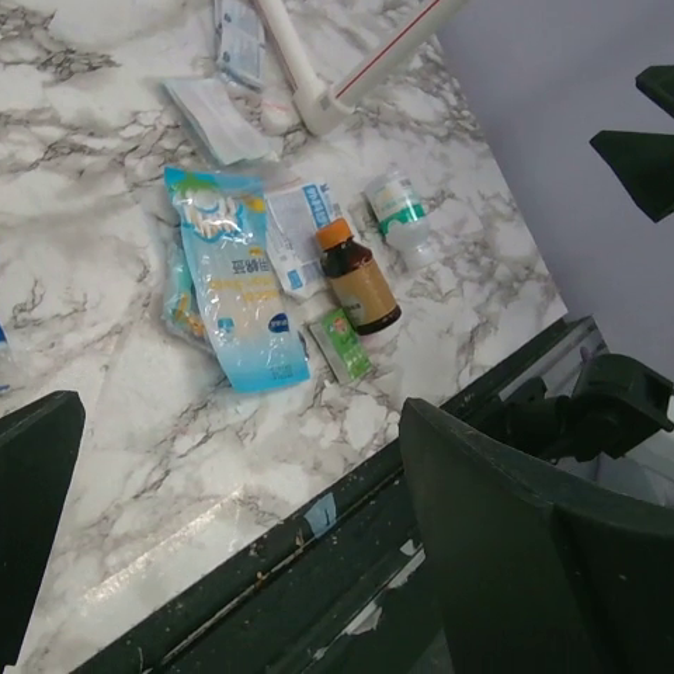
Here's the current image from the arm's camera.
Trimming a strip off just one side edge, which side, right or left, would you crop to cut out the white bottle seen at column 392, row 197 but keep the blue packet seen at column 261, row 357?
[A] right
[B] left
A
To swap the places of the blue packet seen at column 261, row 357 and the white bottle seen at column 392, row 197, which way in the image must the blue packet seen at column 261, row 357 move, right or left?
[A] right
[B] left
A
Suppose the wrist-camera picture is spun 180 degrees. Of the blue packet seen at column 261, row 357 or the orange cap seen at column 336, row 232, which ends up closer to the image's bottom?
[A] the orange cap
[B] the blue packet
A
From the camera's view, which way, left or right, would the orange cap seen at column 336, row 232 need to slide to meet the gripper?
[A] left
[B] right
A
In the camera view, which side of the orange cap seen at column 336, row 232, right or left, faces away from the gripper?
[A] right
[B] left
A
In top-left-origin pixel coordinates, would checking whether the y of the blue packet seen at column 261, row 357 is below the y of the white bottle seen at column 392, row 197 numerically return true?
[A] no
[B] yes
A
